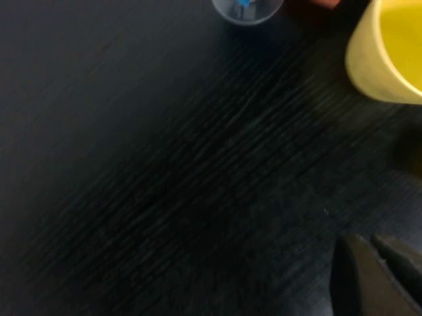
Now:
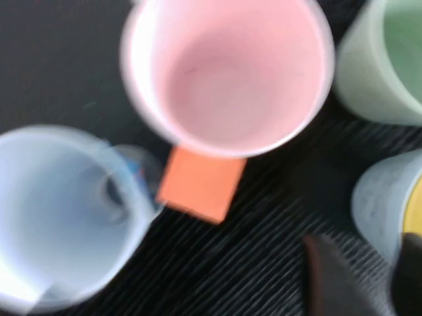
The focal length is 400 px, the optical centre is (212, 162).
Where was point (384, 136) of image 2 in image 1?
out of view
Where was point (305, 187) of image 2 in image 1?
out of view
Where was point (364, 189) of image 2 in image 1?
out of view
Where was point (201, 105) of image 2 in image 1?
out of view
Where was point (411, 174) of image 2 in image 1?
out of view
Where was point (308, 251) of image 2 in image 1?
on the gripper
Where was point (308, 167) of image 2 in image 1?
out of view
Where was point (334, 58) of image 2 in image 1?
out of view
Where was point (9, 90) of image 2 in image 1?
out of view
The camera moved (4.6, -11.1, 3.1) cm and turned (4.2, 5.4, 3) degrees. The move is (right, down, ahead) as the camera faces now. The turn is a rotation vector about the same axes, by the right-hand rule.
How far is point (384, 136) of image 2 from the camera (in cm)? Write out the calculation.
Match in image 1: out of view, so can't triangulate
Depth ≈ 25.5 cm
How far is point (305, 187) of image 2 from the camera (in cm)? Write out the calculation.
Match in image 1: out of view, so can't triangulate
Depth ≈ 25.2 cm
